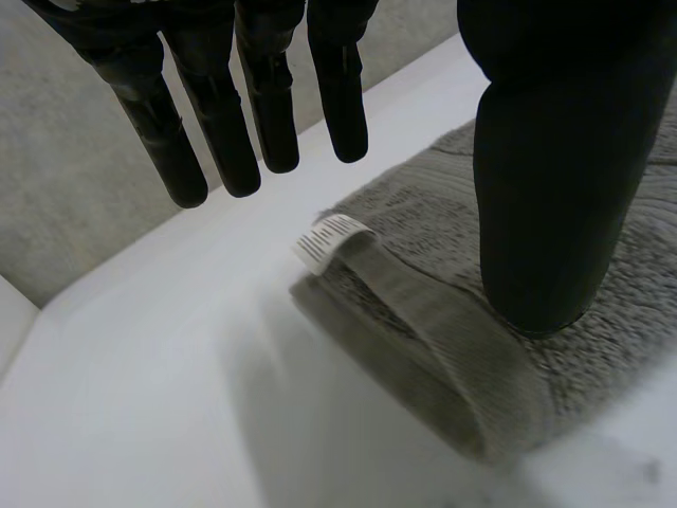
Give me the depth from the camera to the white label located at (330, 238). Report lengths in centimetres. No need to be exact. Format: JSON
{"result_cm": 23}

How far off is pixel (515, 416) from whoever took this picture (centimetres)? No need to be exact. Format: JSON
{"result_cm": 12}

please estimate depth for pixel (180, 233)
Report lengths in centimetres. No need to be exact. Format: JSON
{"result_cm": 50}

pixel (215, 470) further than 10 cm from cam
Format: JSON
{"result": true}

